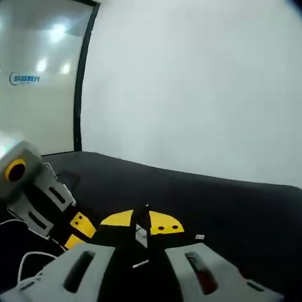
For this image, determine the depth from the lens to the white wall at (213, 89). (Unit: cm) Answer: Close to 34.4 cm.
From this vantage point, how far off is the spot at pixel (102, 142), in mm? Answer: It's roughly 670 mm from the lens.
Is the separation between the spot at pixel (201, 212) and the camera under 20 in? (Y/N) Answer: Y
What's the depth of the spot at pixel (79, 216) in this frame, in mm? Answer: I'd estimate 129 mm.
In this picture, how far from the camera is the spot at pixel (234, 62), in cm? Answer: I'd estimate 28.3 cm.
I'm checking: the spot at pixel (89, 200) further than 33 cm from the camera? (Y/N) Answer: N
